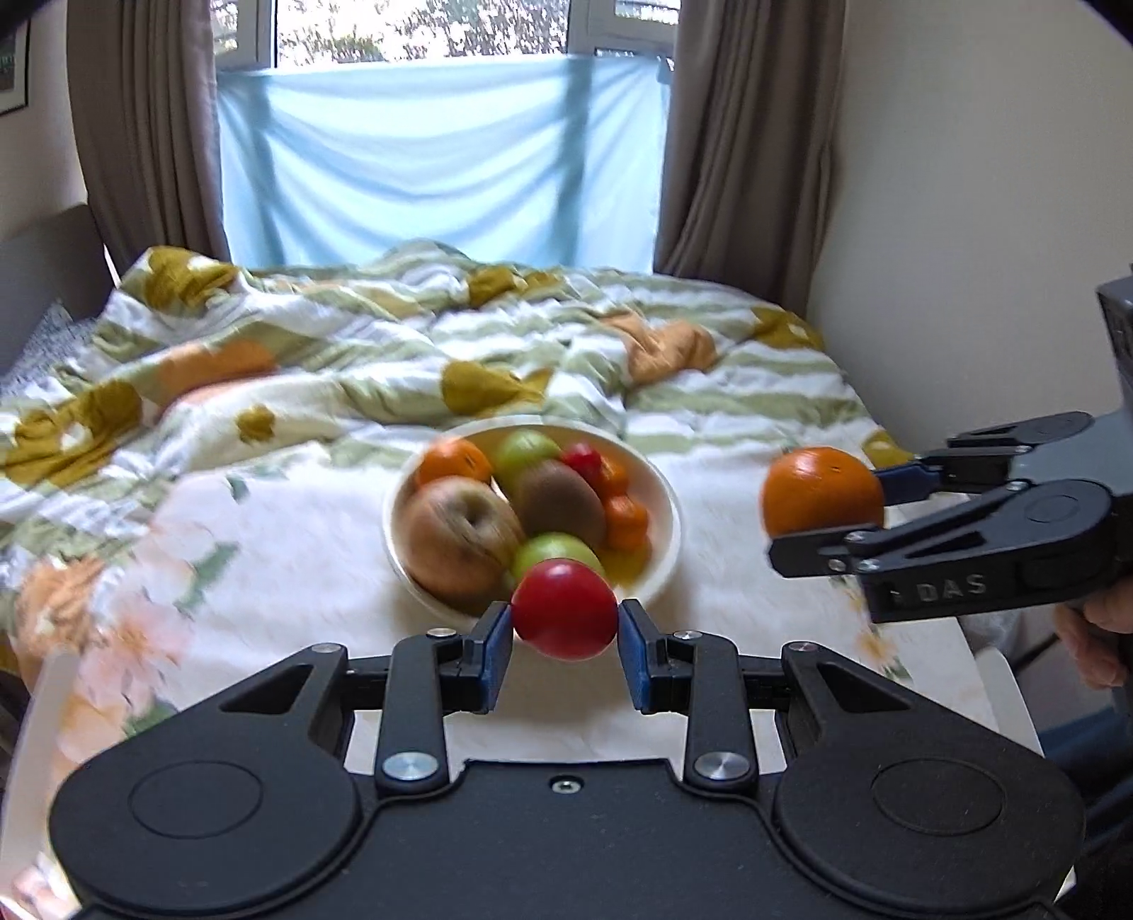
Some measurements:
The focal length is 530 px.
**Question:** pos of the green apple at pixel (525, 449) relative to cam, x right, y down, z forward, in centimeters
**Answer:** -2.9, -3.1, 36.1

